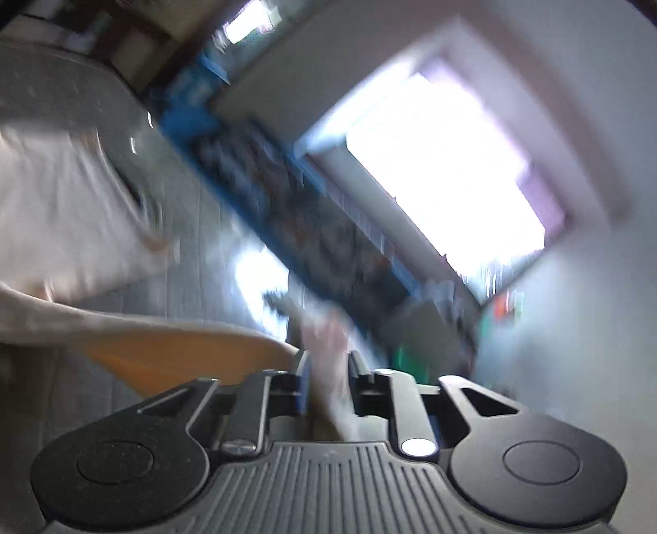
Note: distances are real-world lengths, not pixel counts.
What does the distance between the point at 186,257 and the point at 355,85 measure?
1.985 meters

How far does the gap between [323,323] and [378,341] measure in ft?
4.542

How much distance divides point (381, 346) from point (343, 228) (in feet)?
2.447

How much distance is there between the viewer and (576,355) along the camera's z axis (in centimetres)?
131.9

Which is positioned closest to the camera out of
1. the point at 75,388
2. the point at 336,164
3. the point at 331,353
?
the point at 75,388

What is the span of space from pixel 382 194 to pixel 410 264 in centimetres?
65.8

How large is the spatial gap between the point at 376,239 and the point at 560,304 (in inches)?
57.48

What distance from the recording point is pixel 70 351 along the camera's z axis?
167 mm

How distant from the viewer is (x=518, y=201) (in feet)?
8.170

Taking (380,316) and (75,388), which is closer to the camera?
(75,388)

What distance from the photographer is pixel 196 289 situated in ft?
1.204

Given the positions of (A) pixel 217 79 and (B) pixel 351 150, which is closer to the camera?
(B) pixel 351 150

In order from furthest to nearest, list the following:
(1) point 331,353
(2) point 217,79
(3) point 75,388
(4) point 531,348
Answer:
(2) point 217,79 > (4) point 531,348 > (1) point 331,353 > (3) point 75,388

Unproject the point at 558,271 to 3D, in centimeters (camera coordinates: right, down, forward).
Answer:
(194.2, -12.4, 205.3)

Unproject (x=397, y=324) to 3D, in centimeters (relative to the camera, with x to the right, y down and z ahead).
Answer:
(42.1, 23.7, 185.0)

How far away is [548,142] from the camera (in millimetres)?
2037

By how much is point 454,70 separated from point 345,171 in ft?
5.215

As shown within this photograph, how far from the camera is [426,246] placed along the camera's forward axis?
2.544 metres

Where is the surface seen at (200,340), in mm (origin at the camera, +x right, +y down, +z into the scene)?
(-65, 27, 142)

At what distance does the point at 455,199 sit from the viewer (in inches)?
102.42

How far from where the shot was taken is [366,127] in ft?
8.374

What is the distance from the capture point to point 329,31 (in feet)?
5.512

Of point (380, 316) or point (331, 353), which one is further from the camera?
point (380, 316)
